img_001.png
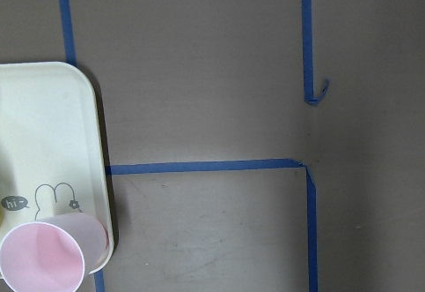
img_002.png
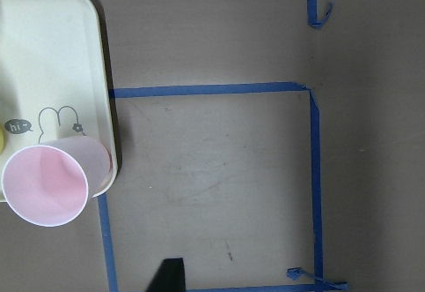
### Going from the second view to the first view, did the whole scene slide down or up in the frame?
down

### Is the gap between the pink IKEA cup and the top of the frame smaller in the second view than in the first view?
yes

